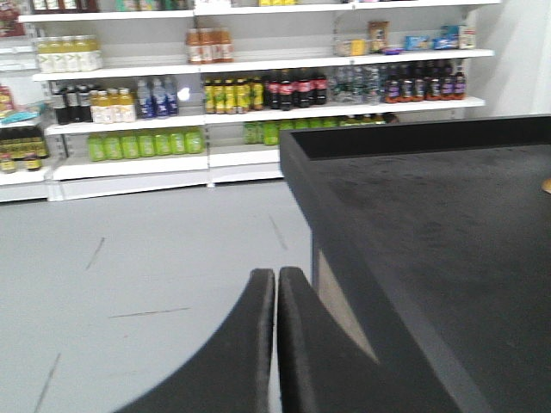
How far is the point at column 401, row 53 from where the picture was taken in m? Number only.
2.62
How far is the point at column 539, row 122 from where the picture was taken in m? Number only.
1.10
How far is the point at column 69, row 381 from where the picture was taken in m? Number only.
1.29
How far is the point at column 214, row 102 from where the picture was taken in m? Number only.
2.62
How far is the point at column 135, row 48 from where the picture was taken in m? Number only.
2.62
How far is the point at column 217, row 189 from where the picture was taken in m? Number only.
2.62
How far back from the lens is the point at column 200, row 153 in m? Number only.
2.75
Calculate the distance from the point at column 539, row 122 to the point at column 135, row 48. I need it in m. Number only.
2.26
